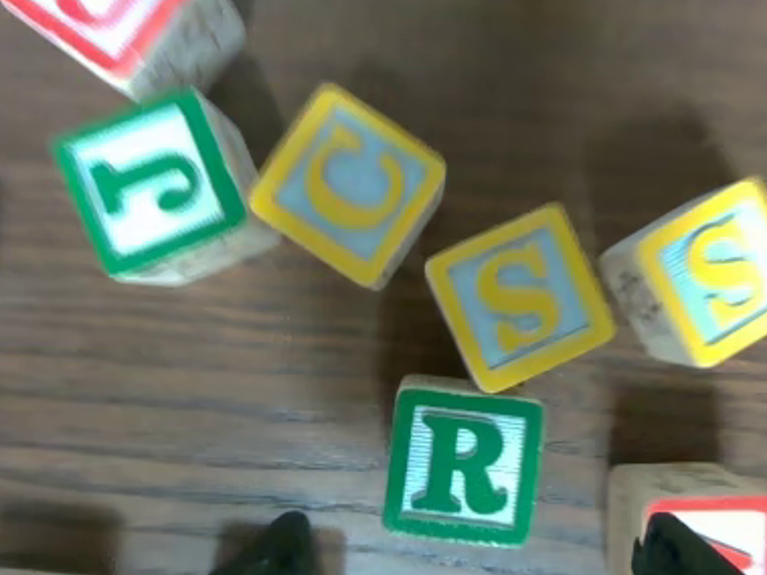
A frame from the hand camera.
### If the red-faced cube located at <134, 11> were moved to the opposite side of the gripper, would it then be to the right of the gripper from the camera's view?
Yes

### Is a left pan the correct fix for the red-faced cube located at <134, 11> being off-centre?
Yes

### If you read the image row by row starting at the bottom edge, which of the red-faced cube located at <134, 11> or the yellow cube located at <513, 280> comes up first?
The yellow cube

